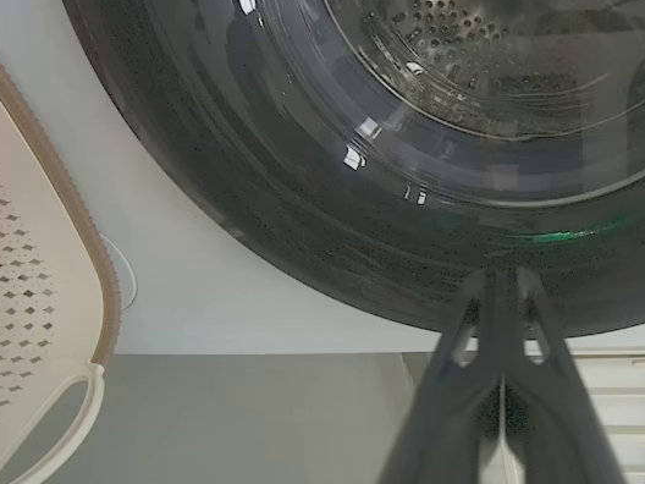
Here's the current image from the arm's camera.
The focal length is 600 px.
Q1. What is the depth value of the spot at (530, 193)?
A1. 37.3 cm

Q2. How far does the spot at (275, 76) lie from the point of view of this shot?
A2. 36.8 cm

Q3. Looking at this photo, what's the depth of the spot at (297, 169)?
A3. 38.4 cm

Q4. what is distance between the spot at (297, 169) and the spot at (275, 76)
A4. 5.7 cm

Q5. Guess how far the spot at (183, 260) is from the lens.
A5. 51.3 cm

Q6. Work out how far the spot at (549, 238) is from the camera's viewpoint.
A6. 36.6 cm

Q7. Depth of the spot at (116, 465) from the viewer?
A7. 71.9 cm

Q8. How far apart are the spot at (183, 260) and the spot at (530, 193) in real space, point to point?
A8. 27.6 cm

